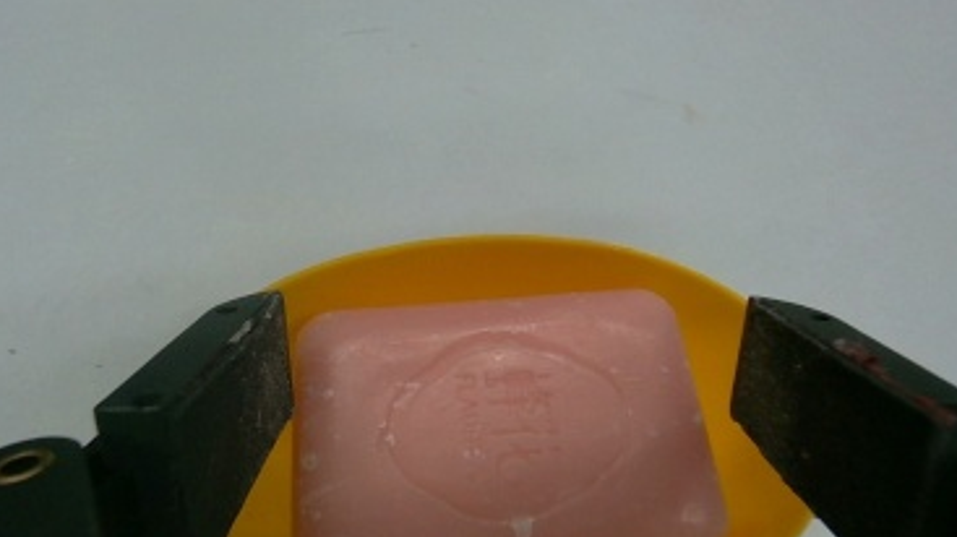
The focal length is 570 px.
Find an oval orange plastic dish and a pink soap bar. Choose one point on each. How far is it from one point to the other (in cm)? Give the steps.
Oval orange plastic dish: at (481, 267), depth ≈ 11.9 cm
Pink soap bar: at (504, 457), depth ≈ 9.8 cm
Offset across the image ≈ 3.4 cm
Depth offset = 11.9 - 9.8 = 2.1 cm
Distance = sqrt(offset across the image^2 + depth offset^2) = sqrt(3.4^2 + 2.1^2) = 4.0 cm
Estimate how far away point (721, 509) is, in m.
0.098
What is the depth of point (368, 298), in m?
0.116
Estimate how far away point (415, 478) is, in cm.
9.6
